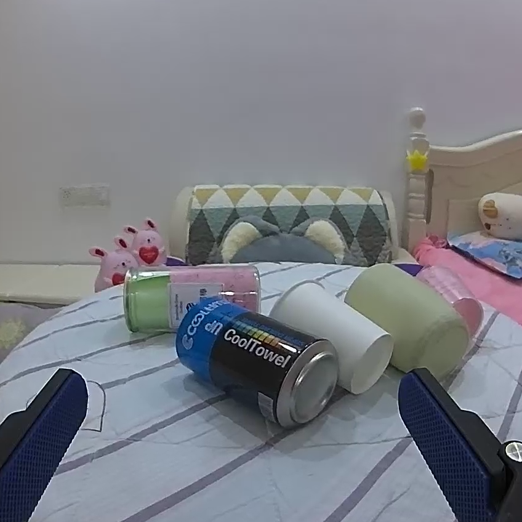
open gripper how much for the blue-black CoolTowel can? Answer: 2.3 inches
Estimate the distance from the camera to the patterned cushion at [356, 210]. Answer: 46.4 inches
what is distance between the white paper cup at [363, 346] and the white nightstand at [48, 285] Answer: 50.9 inches
